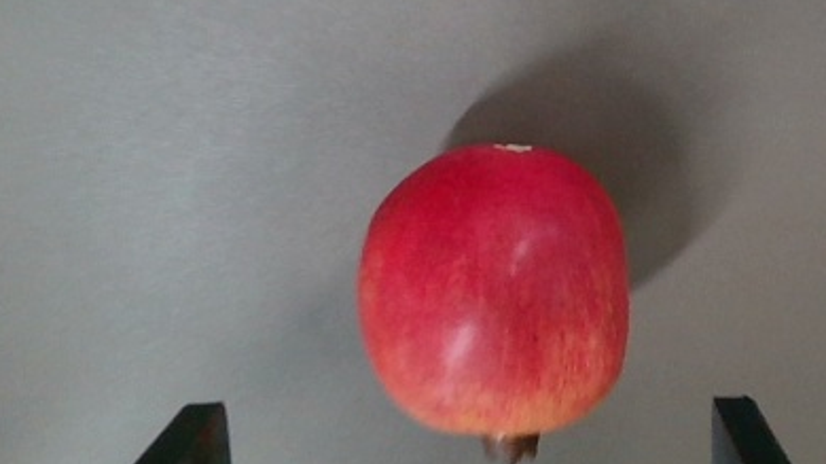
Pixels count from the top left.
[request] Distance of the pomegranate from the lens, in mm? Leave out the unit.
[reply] 191
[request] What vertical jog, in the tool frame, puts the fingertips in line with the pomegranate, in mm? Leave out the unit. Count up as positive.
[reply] +19
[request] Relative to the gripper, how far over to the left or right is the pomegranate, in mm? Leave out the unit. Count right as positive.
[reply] +4
